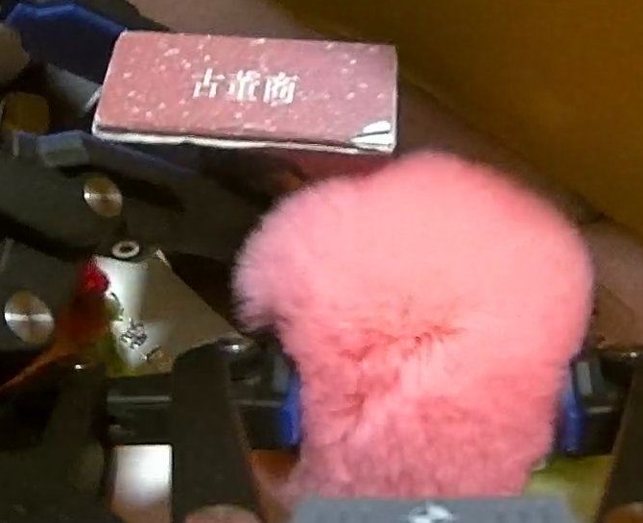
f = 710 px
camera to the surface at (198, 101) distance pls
about 0.113 metres

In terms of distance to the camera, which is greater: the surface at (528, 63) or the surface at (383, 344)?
the surface at (528, 63)

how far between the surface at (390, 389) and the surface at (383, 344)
about 0.006 metres

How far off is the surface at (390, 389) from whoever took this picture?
about 0.096 metres

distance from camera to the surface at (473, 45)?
about 0.133 metres

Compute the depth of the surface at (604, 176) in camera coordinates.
about 0.134 metres

